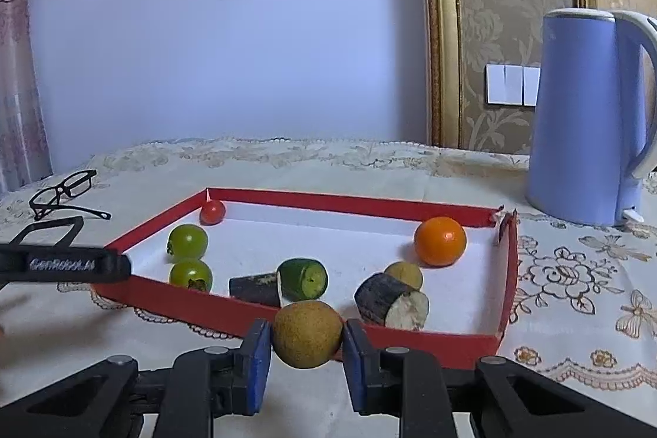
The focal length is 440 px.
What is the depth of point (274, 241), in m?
0.416
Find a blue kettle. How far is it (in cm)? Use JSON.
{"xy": [593, 149], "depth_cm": 38.0}
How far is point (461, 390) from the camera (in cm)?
8.6
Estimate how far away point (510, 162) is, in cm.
63.3
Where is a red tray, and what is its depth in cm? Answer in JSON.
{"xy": [334, 226], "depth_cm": 42.8}
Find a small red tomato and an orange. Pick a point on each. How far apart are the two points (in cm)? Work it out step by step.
Small red tomato: pixel (214, 210), depth ≈ 46.1 cm
Orange: pixel (439, 237), depth ≈ 33.7 cm
Offset in the image plane ≈ 20.5 cm
Depth offset = 46.1 - 33.7 = 12.4 cm
Straight-line distance = √(offset in the image plane² + depth offset²) = √(20.5² + 12.4²) = 24.0 cm
